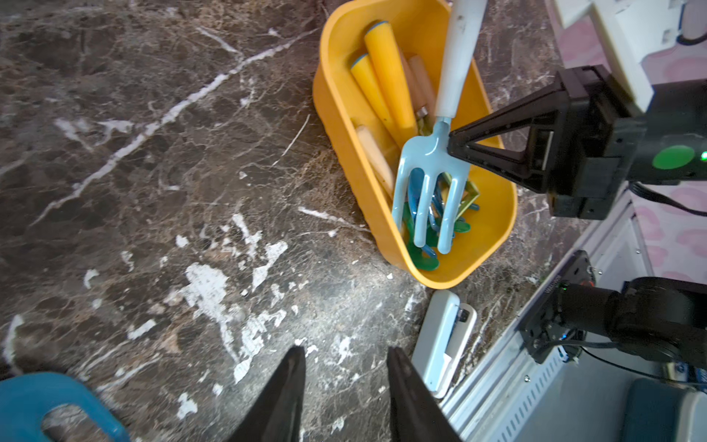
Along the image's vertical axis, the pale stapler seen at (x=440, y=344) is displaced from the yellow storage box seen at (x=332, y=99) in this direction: down.
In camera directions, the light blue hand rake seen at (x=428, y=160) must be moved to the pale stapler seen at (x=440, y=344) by 26 mm right, 181 mm down and 35 mm forward.
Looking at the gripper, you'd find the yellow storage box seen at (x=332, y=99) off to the left in this shot.
